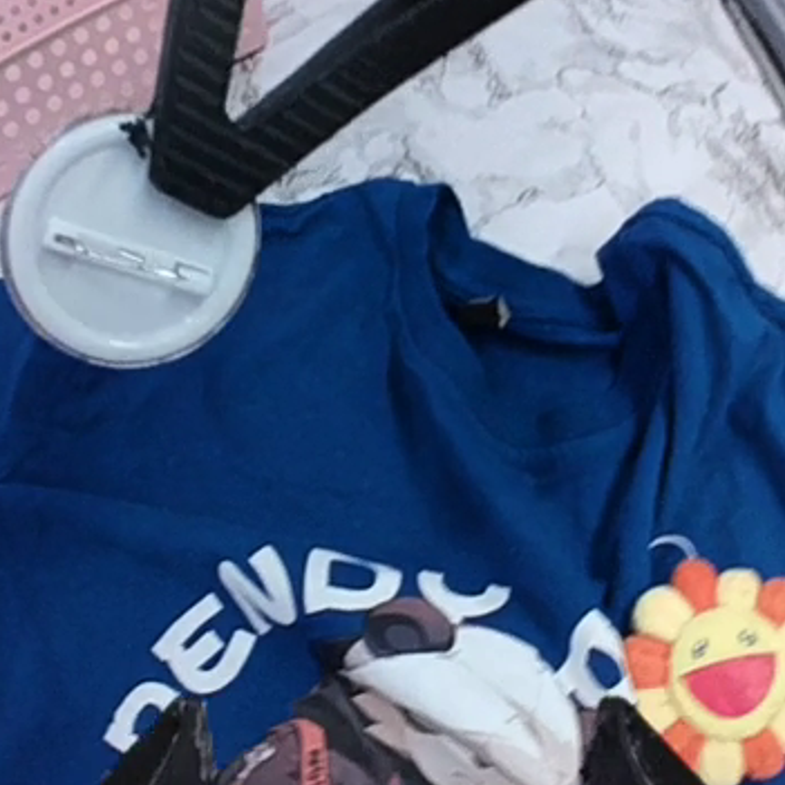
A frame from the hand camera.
The separation between the fingertips and the white disc at (124, 278) measures 82 mm.
Distance from the claw tips to the royal blue T-shirt at (441, 423) is estimated at 166 mm.
